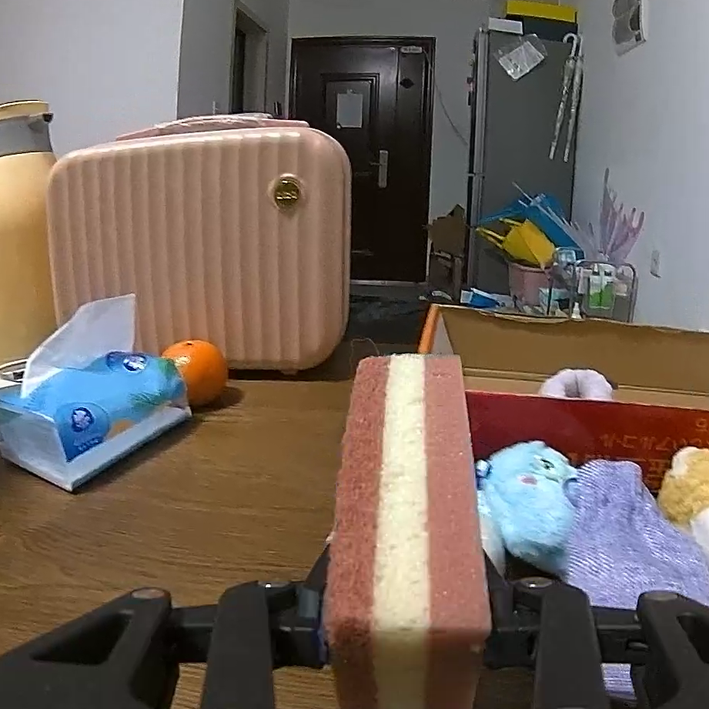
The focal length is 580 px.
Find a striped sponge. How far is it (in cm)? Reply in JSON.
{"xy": [407, 613], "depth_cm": 10.0}
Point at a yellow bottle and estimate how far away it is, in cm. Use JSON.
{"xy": [14, 157], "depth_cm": 47.7}
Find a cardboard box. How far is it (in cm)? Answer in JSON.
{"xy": [707, 390], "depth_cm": 55.8}
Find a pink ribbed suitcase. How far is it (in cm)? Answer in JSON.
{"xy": [223, 227], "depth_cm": 48.6}
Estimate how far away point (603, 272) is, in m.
1.92
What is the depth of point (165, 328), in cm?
52.2
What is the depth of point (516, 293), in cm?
283.6
